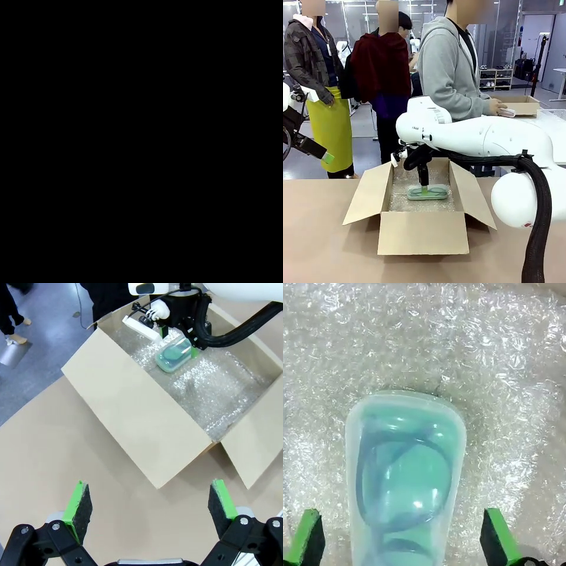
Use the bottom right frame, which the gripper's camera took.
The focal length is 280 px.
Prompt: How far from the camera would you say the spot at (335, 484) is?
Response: I'd say 0.174 metres.

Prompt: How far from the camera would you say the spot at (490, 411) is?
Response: I'd say 0.153 metres.

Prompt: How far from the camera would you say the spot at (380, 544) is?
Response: I'd say 0.161 metres.

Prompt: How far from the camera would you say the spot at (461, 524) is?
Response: I'd say 0.183 metres.

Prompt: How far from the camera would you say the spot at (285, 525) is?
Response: I'd say 0.190 metres.

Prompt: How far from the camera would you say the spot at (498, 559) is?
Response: I'd say 0.107 metres.

